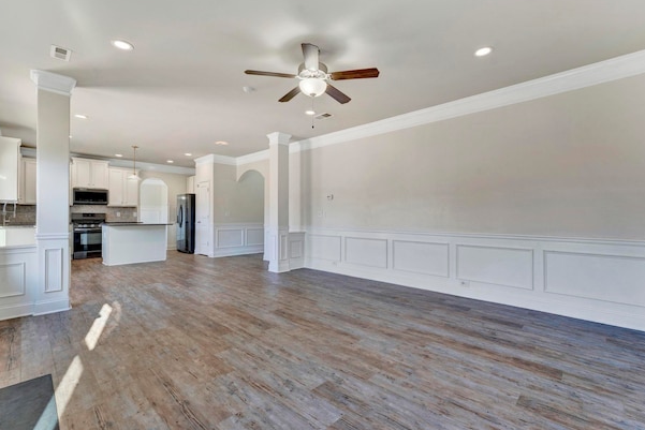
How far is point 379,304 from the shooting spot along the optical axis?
13.1 feet

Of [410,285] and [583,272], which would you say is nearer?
[583,272]

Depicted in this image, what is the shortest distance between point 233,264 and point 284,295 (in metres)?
3.04

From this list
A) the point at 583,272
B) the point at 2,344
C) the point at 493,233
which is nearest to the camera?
the point at 2,344

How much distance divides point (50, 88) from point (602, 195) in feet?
21.2

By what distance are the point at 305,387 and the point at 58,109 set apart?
4221 millimetres

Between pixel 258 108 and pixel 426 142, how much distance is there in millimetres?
2683

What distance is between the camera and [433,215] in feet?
15.2

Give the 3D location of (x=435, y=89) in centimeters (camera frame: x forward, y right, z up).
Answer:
(380, 147, 164)

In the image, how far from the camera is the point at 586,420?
69.0 inches

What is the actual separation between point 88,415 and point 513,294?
4424mm

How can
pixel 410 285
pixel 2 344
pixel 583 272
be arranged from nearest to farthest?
1. pixel 2 344
2. pixel 583 272
3. pixel 410 285

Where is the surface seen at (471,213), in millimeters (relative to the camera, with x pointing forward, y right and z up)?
(4216, 2157, 16)

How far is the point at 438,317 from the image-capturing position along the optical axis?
3.45 metres

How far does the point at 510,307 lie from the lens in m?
3.79

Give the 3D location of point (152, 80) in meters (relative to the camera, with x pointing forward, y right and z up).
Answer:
(3.57, -2.04, 1.62)

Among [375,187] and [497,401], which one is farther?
[375,187]

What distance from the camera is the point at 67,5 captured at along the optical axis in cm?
231

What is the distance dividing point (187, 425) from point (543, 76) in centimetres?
477

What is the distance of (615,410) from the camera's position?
185cm

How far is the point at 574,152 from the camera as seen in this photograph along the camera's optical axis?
3.39 meters

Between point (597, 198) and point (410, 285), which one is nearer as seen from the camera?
point (597, 198)

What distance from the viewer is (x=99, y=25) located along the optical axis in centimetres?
253
